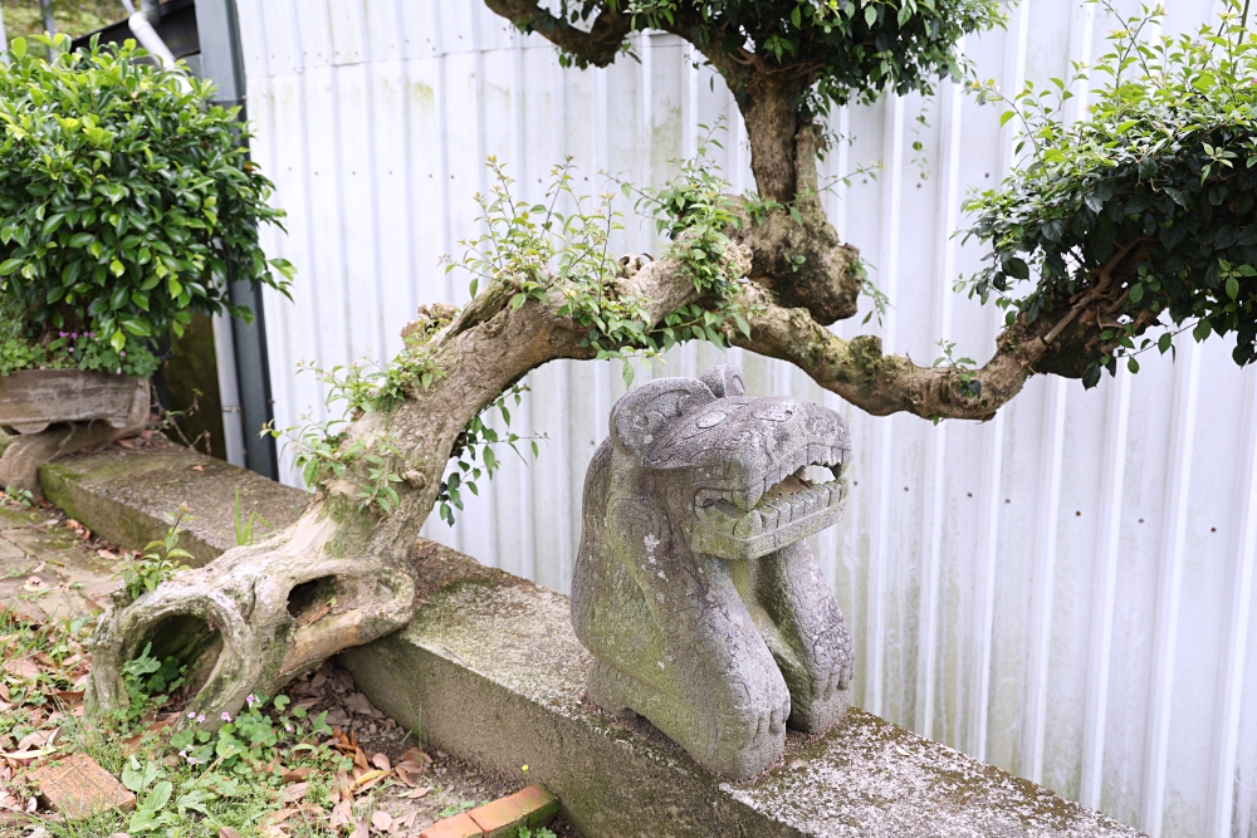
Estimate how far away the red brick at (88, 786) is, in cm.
242.8
